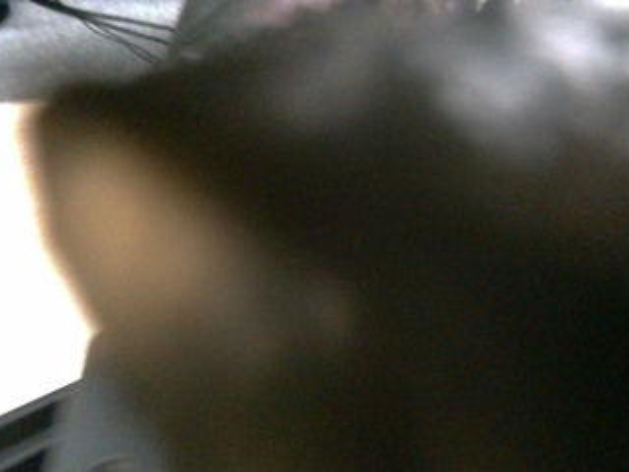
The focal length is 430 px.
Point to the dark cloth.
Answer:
(478, 244)

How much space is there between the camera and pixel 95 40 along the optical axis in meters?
1.295

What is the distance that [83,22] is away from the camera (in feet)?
4.365

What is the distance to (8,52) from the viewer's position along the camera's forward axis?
48.07 inches

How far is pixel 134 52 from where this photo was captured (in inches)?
50.91

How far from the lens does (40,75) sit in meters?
1.190

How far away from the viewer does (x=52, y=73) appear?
1199 millimetres

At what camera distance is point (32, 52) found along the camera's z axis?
123.3 cm
